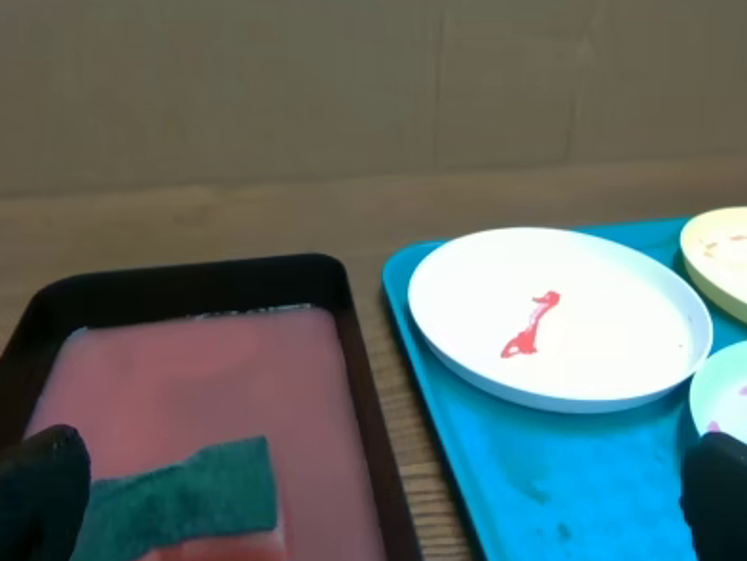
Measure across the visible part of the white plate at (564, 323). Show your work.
Actual size ≈ 18.1 cm
Edge pixels: (410, 291), (708, 350)
Apparent size = sqrt((708 - 410)^2 + (350 - 291)^2) = 304 px
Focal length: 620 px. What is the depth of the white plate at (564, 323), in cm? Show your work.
Depth = focal length * actual size / apparent size = 620 * 18.1 / 304 = 36.9 cm
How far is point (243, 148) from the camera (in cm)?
59.3
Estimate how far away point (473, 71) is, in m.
0.589
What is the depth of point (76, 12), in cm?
51.8
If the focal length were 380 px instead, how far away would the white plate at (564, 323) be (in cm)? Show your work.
Depth = focal length * actual size / apparent size = 380 * 18.1 / 304 = 22.6 cm
